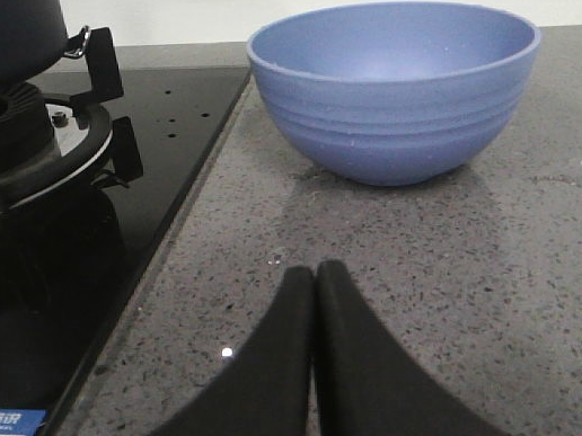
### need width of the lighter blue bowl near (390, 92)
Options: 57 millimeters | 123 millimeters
123 millimeters

